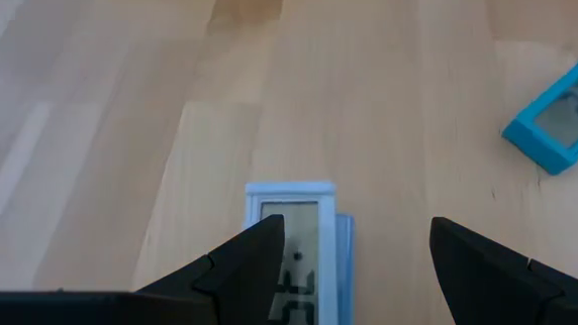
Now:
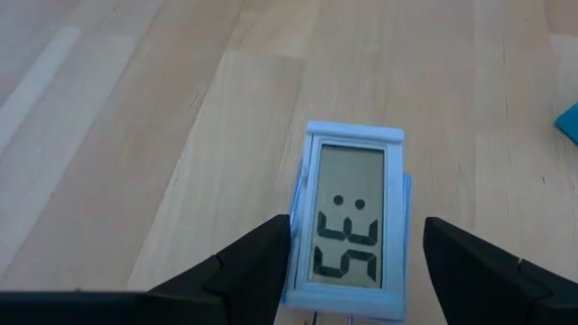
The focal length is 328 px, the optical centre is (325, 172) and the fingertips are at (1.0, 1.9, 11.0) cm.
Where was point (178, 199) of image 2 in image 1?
[152, 256]
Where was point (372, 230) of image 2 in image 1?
[309, 280]
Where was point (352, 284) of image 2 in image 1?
out of view
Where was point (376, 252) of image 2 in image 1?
[313, 301]
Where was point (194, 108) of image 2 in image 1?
[161, 163]
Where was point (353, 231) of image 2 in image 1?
[292, 283]
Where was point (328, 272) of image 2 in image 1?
[272, 323]
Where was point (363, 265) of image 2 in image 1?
[302, 315]
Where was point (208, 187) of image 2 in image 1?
[179, 241]
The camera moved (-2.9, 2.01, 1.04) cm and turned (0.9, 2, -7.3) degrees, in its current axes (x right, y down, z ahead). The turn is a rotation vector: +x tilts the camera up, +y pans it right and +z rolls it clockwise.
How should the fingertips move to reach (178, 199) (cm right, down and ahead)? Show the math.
Same point in image 1: (152, 256)
Lens distortion: small
Corrected for the turn = (152, 256) rotated by (-0.9, -2, 7.3) degrees = (127, 239)
Parallax in x = 127 - 178 = -51 px
Pixels from centre = 127 - 325 = -198 px
Depth = (focal length × move right - pixels from centre × move ahead) / parallax = (328 × (-2.9) - (-198) × 1.04) / (-51) = (-951.2 - (-205.92)) / (-51) = -745.28 / (-51) = 14.6 cm
Right of the camera = (x - centre x) × depth / focal length = (178 - 325) × 14.6 / 328 = -6.5 cm
Down from the camera = (y - centre y) × depth / focal length = (199 - 172) × 14.6 / 328 = 1.2 cm
From the fingertips = (right, down, depth) - fingertips = (-6.5, 1.2, 14.6) - (1.0, 1.9, 11.0) = (-7.5, -0.7, 3.6) cm
Would the fingertips close on that exact spot? no
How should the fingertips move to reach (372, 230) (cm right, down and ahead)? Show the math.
Same point in image 1: (309, 280)
Lens distortion: small
Corrected for the turn = (309, 280) rotated by (-0.9, -2, 7.3) degrees = (283, 282)
Parallax in x = 283 - 372 = -89 px
Pixels from centre = 283 - 325 = -42 px
Depth = (focal length × move right - pixels from centre × move ahead) / parallax = (328 × (-2.9) - (-42) × 1.04) / (-89) = (-951.2 - (-43.68)) / (-89) = -907.52 / (-89) = 10.2 cm
Right of the camera = (x - centre x) × depth / focal length = (372 - 325) × 10.2 / 328 = 1.5 cm
Down from the camera = (y - centre y) × depth / focal length = (230 - 172) × 10.2 / 328 = 1.8 cm
From the fingertips = (right, down, depth) - fingertips = (1.5, 1.8, 10.2) - (1.0, 1.9, 11.0) = (0.5, -0.1, -0.8) cm
Would the fingertips close on that exact spot? yes
